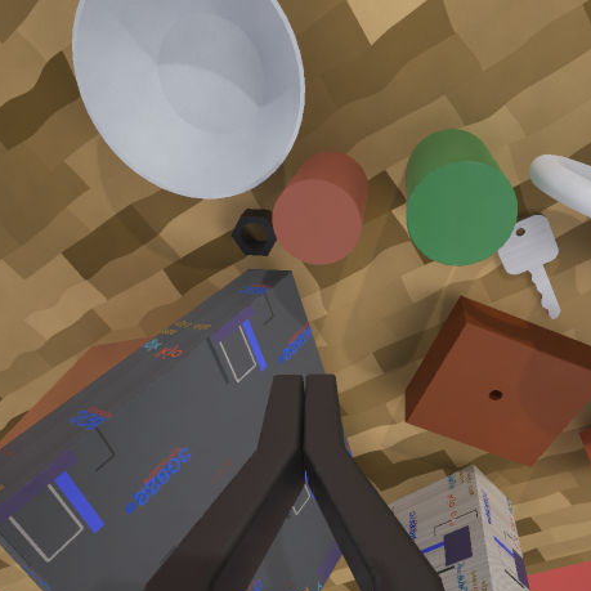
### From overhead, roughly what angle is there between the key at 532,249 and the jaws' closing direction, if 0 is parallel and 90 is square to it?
Around 62 deg

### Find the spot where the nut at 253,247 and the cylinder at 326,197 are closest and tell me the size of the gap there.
Around 14 millimetres

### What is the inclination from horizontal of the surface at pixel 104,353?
Around 90 deg

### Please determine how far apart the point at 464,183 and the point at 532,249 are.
Around 79 millimetres

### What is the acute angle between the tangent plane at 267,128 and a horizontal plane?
Around 50 deg

